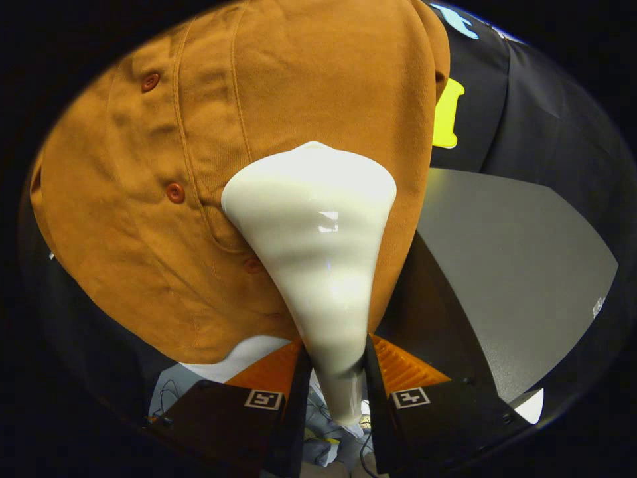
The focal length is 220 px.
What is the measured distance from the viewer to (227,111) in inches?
3.73

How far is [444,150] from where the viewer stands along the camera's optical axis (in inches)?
24.50

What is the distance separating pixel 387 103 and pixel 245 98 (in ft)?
0.285

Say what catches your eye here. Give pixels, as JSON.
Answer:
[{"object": "flat grey table", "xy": [519, 265]}]

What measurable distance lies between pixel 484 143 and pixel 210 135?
978 millimetres

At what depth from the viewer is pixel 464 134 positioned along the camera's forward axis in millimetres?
577

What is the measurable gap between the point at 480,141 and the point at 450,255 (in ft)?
2.779

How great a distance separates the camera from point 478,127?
55.4 cm

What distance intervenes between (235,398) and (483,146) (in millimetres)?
1044

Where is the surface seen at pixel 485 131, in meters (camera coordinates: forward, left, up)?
(0.565, -0.647, 0.513)

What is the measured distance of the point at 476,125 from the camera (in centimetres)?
54.4

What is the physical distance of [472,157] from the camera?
26.08 inches

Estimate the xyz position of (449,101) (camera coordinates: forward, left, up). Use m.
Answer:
(0.470, -0.409, 0.528)

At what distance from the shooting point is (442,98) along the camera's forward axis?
461 millimetres

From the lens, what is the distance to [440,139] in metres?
0.583
